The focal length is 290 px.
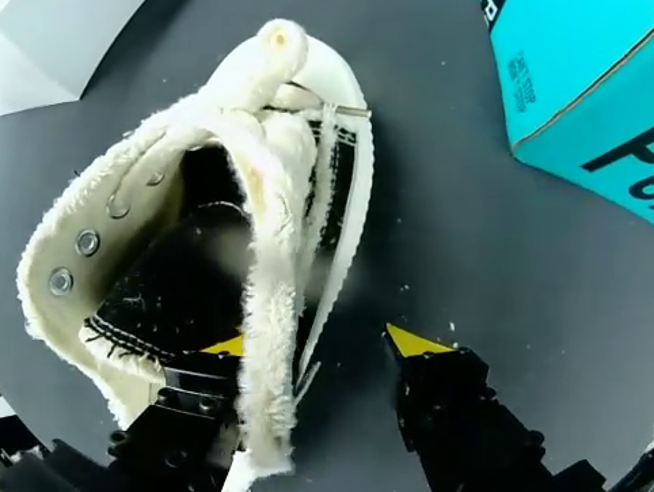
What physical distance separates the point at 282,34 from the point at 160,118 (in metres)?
0.053

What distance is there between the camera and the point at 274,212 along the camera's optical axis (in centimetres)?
7.1

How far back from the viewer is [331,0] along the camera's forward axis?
176 mm

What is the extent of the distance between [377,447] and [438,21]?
0.316 metres

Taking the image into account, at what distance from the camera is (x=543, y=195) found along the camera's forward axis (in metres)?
0.154

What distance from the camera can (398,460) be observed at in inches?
5.41

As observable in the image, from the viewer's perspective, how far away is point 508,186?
0.155 m

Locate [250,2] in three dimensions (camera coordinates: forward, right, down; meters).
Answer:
(0.178, -0.069, -0.212)

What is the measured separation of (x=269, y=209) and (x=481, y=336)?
0.143 meters

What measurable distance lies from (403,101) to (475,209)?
0.270 ft

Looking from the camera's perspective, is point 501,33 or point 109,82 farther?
point 109,82

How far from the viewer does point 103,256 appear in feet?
0.263

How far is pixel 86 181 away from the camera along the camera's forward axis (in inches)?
2.63

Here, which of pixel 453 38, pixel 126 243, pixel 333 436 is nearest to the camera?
pixel 126 243

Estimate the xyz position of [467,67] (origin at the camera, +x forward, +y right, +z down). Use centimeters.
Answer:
(16.6, 10.6, -13.2)

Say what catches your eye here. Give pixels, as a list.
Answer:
- shoe (235, 177)
- teal box (600, 56)

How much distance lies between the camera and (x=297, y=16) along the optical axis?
6.85 inches

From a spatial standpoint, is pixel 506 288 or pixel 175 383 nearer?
pixel 175 383
